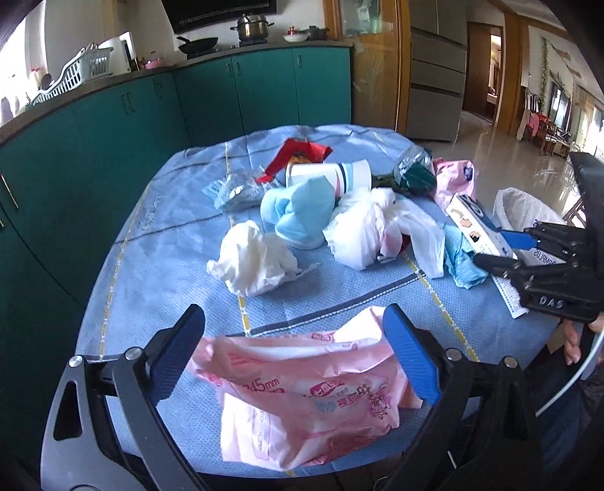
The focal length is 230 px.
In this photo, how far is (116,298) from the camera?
194mm

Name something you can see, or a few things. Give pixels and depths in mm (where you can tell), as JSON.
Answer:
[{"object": "blue tablecloth", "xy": [159, 242], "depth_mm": 253}, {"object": "dark green foil bag", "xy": [415, 174], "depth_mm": 247}, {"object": "white crumpled tissue", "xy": [253, 261], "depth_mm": 160}, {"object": "red packet", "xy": [298, 155], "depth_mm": 251}, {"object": "pink printed plastic wrapper", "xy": [302, 397], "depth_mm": 110}, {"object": "paper cup", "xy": [332, 176]}]

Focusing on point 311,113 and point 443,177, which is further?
point 311,113

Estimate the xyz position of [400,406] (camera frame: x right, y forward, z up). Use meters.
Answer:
(0.070, 0.111, -0.107)

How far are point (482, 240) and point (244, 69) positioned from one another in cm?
167.8

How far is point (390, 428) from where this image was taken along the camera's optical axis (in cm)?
10.3

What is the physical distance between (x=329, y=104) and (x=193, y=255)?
170.5 centimetres

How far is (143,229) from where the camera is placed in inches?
10.79

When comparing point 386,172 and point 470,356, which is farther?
point 386,172

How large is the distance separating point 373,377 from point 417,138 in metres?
2.05

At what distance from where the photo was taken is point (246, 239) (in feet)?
0.54

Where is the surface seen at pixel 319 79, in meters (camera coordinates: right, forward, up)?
(0.191, 1.364, 1.179)

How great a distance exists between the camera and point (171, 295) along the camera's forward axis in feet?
0.65

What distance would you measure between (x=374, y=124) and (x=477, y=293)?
1.48 m

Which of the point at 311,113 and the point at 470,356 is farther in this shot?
the point at 311,113

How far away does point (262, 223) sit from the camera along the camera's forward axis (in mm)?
254

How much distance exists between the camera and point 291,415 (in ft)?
0.33

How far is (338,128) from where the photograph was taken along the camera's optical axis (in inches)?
18.00
